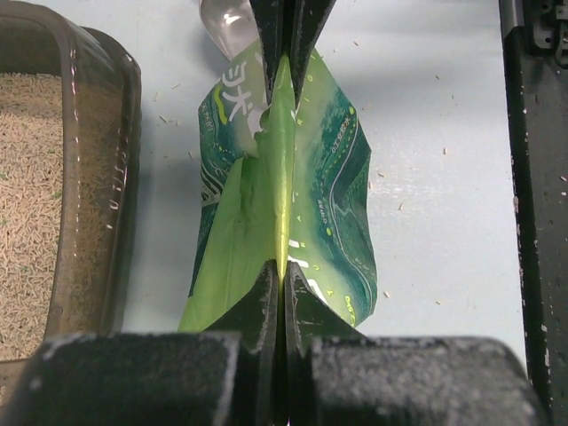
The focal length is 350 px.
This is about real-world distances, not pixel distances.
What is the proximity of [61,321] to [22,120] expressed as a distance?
239 mm

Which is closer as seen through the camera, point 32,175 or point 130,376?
point 130,376

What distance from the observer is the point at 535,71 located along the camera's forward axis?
13.98 inches

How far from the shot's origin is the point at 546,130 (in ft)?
1.124

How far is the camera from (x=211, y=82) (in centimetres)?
36.1

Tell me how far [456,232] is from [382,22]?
0.239 meters

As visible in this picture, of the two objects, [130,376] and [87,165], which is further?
[87,165]

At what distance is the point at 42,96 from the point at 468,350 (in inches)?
17.35

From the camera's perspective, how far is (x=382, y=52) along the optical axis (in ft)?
1.199

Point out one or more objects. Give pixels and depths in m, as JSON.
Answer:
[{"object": "litter box", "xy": [120, 177], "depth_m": 0.273}]

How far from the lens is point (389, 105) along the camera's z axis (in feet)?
1.160

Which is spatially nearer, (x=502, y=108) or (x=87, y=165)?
(x=87, y=165)

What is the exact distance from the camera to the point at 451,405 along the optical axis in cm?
3.1

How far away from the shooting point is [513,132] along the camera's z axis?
1.140ft

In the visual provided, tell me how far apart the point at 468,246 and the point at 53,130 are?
427 mm

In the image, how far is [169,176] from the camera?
0.341 metres

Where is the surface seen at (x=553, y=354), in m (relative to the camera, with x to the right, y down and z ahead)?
(0.235, 0.123, 0.301)

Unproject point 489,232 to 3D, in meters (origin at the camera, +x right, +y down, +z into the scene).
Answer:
(0.194, 0.016, 0.327)
